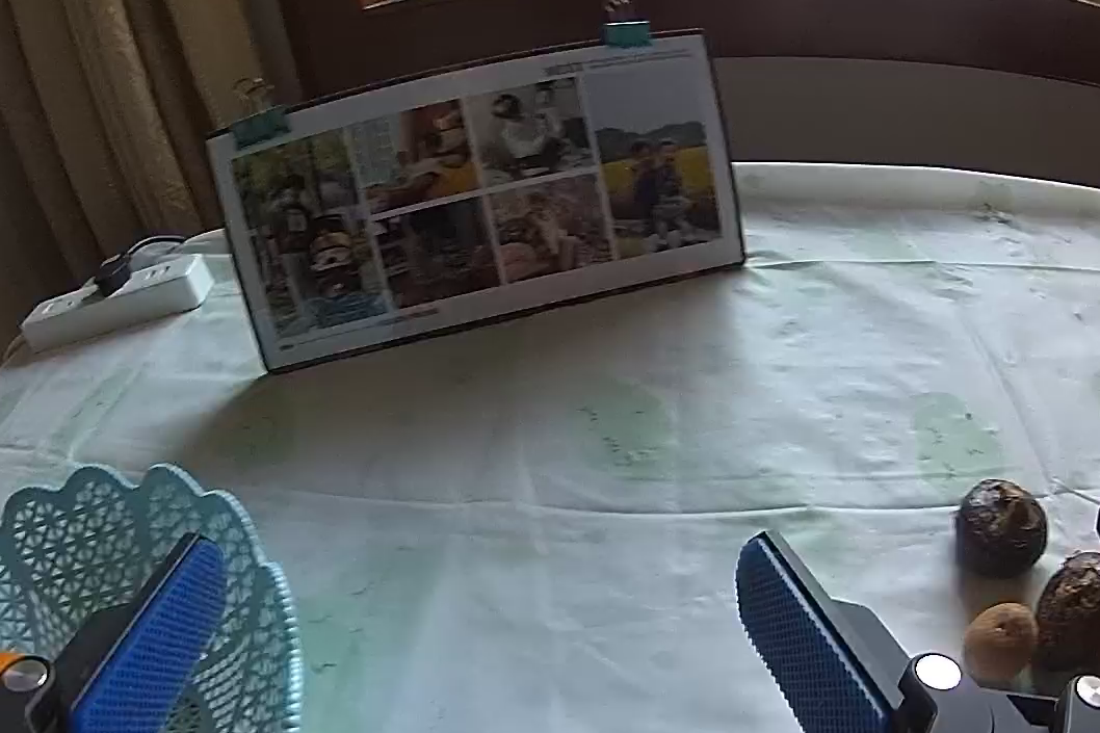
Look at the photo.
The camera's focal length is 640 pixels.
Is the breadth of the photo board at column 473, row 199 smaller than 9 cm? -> no
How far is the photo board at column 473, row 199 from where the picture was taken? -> Looks like 344 mm.
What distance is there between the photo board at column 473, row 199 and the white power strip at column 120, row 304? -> The distance is about 310 mm.
